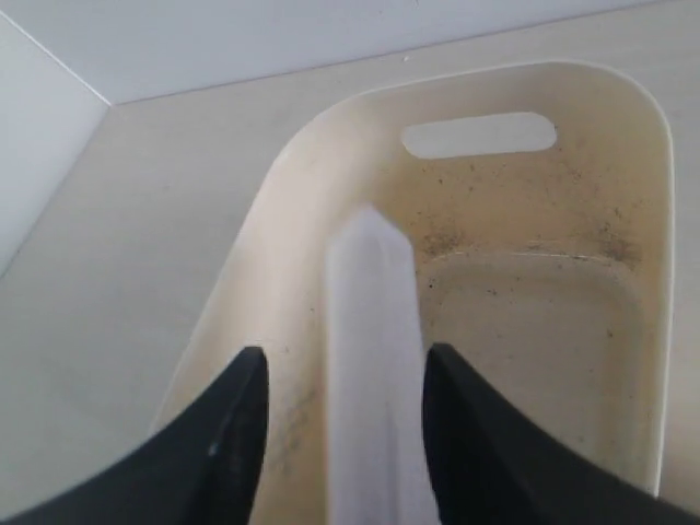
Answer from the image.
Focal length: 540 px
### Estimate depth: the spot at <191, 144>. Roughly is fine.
650 millimetres

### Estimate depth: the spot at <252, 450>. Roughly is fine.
101 millimetres

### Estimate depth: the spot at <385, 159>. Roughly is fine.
308 millimetres

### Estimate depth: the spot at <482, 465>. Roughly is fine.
81 millimetres

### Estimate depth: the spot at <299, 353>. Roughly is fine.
295 millimetres

